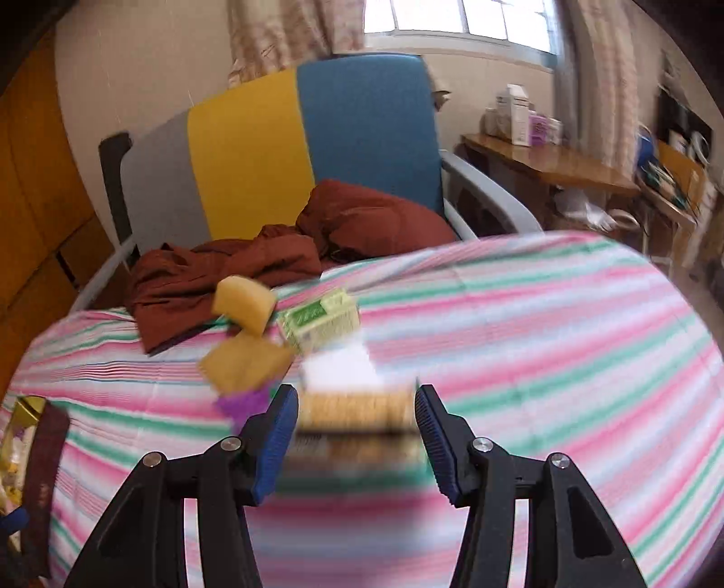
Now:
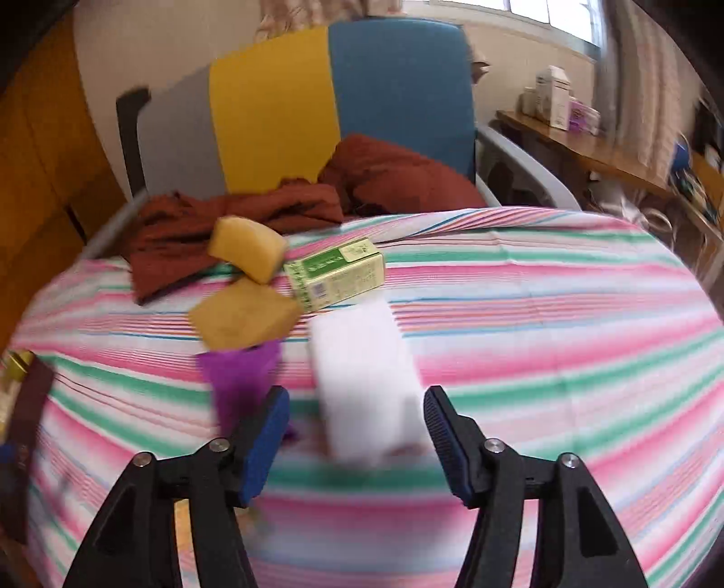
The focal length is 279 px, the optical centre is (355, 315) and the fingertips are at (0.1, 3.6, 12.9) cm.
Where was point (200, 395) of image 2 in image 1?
[214, 431]
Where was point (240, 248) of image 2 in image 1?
[237, 304]
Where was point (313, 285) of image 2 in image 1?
[301, 335]
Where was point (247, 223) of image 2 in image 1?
[240, 281]
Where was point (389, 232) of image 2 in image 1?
[362, 279]
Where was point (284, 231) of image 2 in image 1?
[272, 284]
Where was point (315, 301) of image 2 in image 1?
[304, 348]
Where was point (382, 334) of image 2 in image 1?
[360, 367]
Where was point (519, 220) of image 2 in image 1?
[477, 253]
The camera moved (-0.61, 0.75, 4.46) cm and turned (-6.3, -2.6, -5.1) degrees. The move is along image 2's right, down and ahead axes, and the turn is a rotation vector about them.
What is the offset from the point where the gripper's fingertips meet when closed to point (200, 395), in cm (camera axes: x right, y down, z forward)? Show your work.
Same point in image 1: (214, 431)
Lens distortion: too large to triangulate
Depth by eye ~ 17.9 cm
Right of the camera ~ -11.6 cm
Down from the camera ~ 5.9 cm
Offset = (right, down, depth) - fingertips = (-11.6, 5.9, 17.9) - (0.1, 3.6, 12.9) = (-11.7, 2.3, 5.0) cm
Between the fingers? no
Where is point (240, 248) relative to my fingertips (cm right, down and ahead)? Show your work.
Same point in image 1: (237, 304)
Lens distortion: too large to triangulate
Depth by eye ~ 19.7 cm
Right of the camera ~ -8.8 cm
Down from the camera ~ -5.1 cm
Offset = (right, down, depth) - fingertips = (-8.8, -5.1, 19.7) - (0.1, 3.6, 12.9) = (-8.9, -8.7, 6.8) cm
Between the fingers? no
